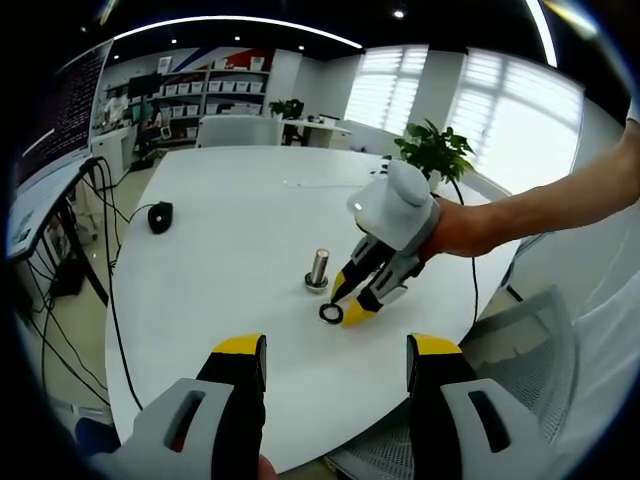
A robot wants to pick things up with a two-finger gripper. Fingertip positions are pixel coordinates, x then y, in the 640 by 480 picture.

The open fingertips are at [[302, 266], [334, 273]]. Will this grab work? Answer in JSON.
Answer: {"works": true}

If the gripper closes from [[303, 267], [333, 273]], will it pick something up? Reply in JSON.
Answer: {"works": true}

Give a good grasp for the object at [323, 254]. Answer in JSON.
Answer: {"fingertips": [[300, 268], [336, 270]]}

